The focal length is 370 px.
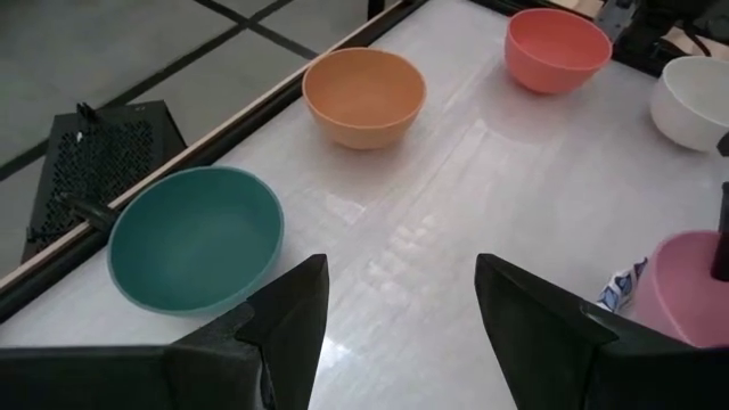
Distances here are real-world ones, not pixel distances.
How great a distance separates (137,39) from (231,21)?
520 mm

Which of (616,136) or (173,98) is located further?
(173,98)

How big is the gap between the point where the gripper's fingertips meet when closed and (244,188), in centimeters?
30.4

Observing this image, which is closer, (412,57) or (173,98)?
(412,57)

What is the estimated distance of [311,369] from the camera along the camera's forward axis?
0.292ft

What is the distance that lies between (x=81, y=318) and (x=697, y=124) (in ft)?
2.421

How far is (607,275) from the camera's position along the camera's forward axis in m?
0.412

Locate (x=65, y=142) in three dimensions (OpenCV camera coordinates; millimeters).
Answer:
(-667, -144, 806)

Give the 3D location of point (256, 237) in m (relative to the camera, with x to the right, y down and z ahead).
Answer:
(-0.117, 0.031, 0.387)

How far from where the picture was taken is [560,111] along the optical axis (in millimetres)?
562

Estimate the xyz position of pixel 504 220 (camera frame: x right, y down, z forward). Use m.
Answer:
(0.164, 0.015, 0.444)

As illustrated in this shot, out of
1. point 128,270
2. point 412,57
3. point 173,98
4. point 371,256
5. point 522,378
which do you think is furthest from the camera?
point 173,98

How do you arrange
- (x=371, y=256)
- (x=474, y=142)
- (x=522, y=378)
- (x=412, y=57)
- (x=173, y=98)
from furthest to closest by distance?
1. (x=173, y=98)
2. (x=412, y=57)
3. (x=474, y=142)
4. (x=371, y=256)
5. (x=522, y=378)

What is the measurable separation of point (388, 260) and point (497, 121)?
284 millimetres

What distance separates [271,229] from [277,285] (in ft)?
0.954

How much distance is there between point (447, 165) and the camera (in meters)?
0.490

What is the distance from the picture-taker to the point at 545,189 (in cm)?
47.6

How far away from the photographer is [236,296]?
303 millimetres

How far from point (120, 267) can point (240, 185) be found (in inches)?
5.04

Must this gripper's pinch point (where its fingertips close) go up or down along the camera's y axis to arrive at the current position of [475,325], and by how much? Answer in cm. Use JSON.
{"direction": "down", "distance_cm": 9.9}

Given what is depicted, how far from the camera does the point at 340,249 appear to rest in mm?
410

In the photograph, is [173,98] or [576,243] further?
[173,98]

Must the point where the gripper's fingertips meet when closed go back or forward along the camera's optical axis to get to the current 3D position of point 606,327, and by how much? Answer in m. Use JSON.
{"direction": "back", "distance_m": 0.046}

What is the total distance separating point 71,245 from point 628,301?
1.834 feet

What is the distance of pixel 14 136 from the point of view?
1565mm

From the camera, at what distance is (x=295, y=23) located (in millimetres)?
2200

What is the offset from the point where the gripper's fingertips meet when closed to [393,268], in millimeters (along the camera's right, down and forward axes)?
(18, 46, 292)
